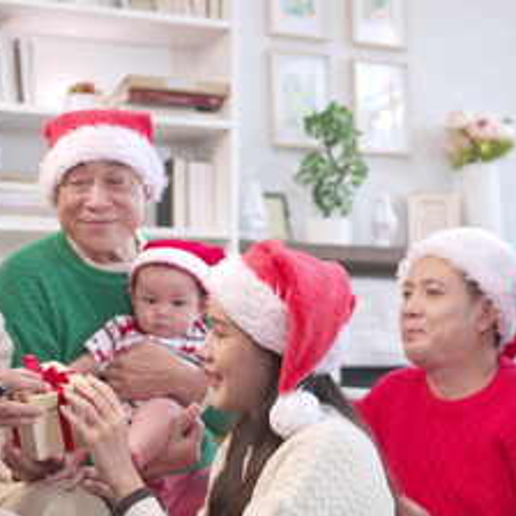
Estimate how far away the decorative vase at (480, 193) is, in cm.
481.6
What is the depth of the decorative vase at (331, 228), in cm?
452.3
